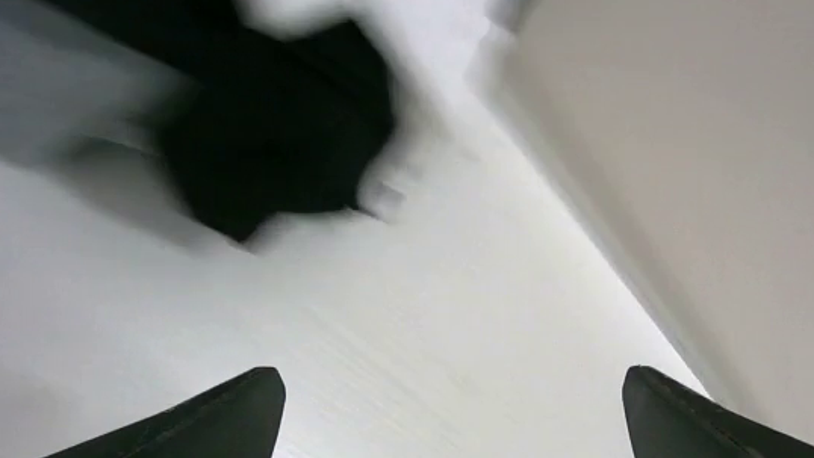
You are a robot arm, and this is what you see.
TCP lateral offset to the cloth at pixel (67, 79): 13 cm to the left
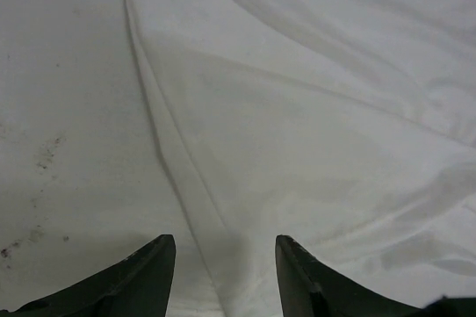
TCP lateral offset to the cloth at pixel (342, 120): 7 cm to the right
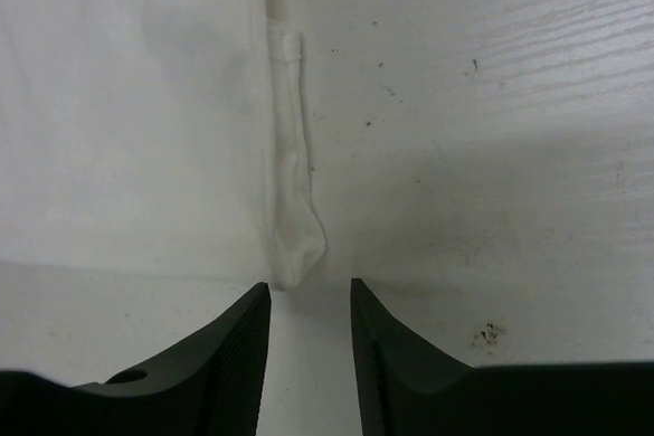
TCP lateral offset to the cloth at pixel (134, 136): 8 cm to the left
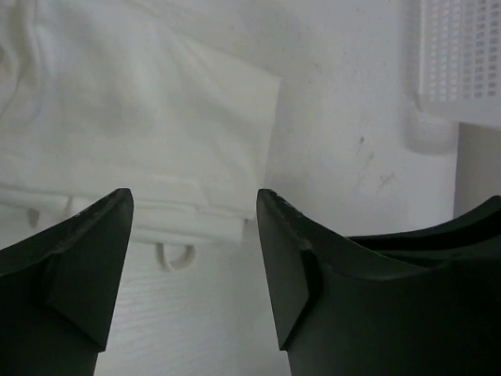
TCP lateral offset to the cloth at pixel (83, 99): 6 cm to the left
